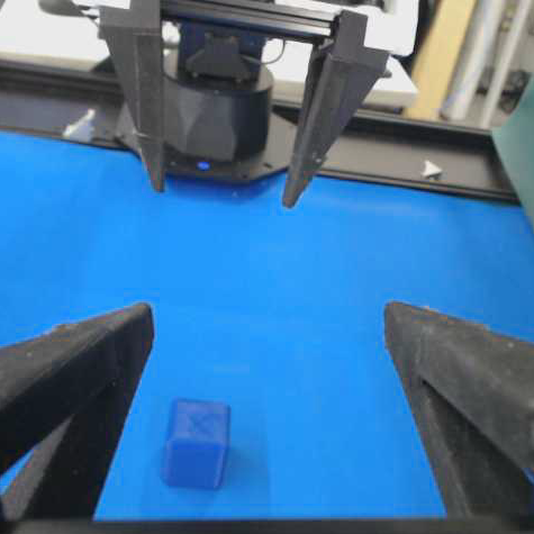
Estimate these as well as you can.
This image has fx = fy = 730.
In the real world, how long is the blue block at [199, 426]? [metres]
0.055 metres
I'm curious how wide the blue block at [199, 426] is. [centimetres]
3.6 centimetres
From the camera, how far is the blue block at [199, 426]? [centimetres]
43.7 centimetres
